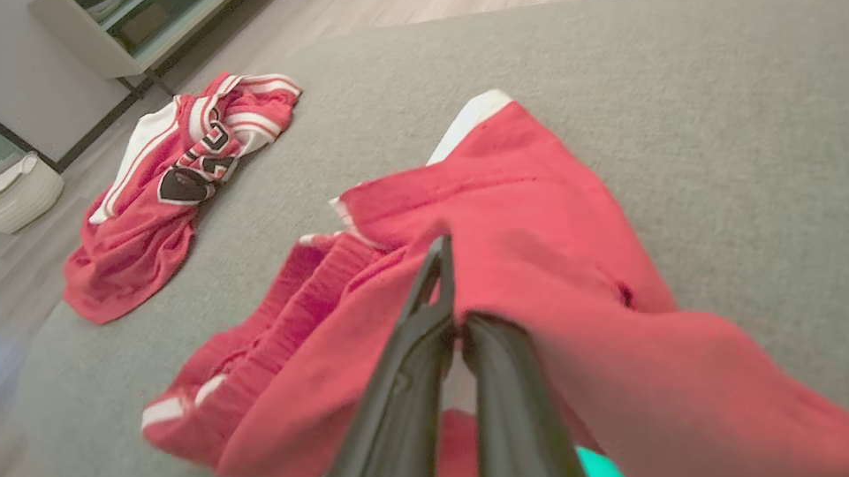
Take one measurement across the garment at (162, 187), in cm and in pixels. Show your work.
Physical span ~ 24.7 cm
Endpoints: (72, 305), (249, 77)
Span in pixels = sqrt((249 - 72)**2 + (305 - 77)**2) = 289 px
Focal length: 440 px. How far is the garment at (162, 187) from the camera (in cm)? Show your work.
Depth = focal length * physical span / span in pixels = 440 * 24.7 / 289 = 37.6 cm
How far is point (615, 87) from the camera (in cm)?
24.9
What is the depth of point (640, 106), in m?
0.231
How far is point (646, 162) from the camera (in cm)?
20.7
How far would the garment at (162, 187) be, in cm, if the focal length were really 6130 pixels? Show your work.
Depth = focal length * physical span / span in pixels = 6130 * 24.7 / 289 = 523.9 cm
